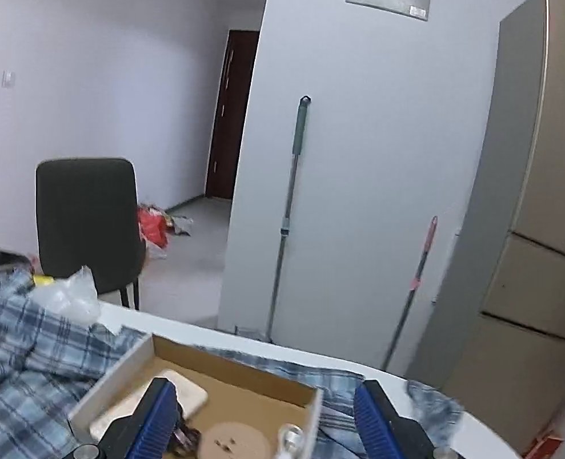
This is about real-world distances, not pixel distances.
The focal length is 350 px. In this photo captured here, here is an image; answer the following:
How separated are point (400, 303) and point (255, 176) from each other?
0.819m

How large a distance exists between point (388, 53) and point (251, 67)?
3.029 metres

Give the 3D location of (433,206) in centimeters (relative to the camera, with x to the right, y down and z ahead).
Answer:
(60.3, -10.9, 131.8)

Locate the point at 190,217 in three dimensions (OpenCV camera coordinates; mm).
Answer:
(-946, -143, 3564)

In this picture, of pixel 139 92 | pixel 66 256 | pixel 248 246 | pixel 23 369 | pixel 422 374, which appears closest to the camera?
pixel 23 369

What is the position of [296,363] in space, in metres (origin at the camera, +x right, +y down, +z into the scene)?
(0.022, 0.200, 0.501)

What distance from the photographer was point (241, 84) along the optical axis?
3951 millimetres

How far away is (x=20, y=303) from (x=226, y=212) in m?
3.567

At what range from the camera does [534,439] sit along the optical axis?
3.028ft

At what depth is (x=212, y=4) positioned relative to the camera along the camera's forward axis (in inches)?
126.97

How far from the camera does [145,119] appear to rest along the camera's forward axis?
108.44 inches

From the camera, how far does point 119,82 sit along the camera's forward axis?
2.280 metres

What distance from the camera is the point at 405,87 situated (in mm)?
1237

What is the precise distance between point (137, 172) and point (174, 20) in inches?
58.15

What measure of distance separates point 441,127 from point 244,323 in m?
1.239

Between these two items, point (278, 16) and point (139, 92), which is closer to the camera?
point (278, 16)

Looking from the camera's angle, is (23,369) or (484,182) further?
(484,182)

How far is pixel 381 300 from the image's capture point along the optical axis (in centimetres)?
145.1

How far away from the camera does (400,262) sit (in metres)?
1.399

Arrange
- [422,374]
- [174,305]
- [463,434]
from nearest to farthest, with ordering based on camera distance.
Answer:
1. [463,434]
2. [422,374]
3. [174,305]

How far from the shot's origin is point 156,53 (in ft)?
8.536

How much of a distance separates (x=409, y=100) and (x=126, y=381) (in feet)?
4.304
